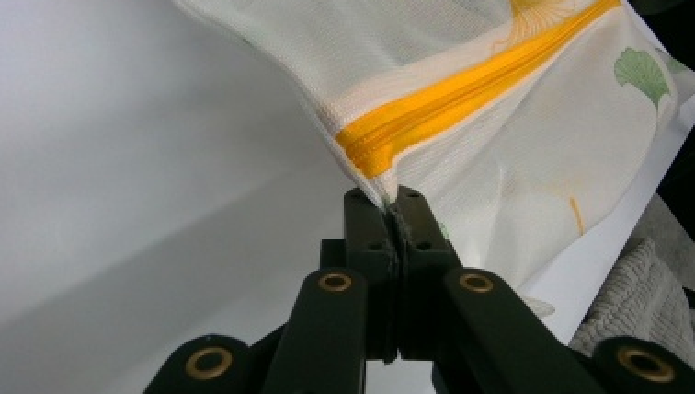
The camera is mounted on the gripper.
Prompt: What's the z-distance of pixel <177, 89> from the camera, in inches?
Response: 6.2 inches.

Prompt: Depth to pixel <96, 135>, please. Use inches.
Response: Somewhere near 5.5 inches.

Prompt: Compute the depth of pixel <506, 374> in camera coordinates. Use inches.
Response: 2.0 inches from the camera.

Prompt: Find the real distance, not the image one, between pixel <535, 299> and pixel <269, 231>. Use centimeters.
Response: 13.8 centimeters or so.

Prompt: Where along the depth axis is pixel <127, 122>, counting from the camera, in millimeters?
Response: I'd estimate 146 millimeters.

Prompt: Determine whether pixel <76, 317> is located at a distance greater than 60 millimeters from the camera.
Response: yes

